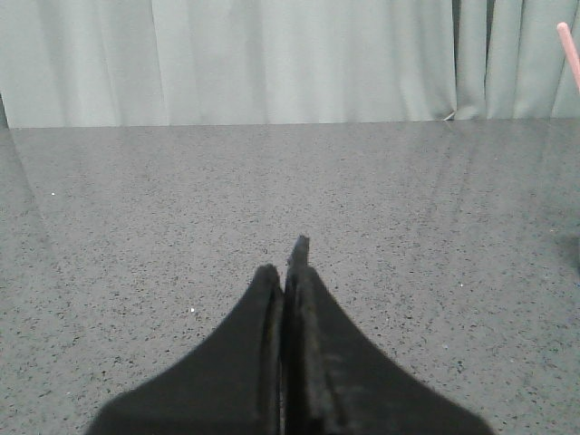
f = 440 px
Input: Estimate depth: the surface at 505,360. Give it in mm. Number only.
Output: 306
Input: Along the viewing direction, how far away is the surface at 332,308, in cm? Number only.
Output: 9.5
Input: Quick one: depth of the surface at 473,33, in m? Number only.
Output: 0.753
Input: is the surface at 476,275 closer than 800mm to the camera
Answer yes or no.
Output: yes
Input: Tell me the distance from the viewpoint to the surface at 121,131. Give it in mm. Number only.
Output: 796
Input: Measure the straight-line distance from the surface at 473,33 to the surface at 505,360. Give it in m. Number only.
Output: 0.613
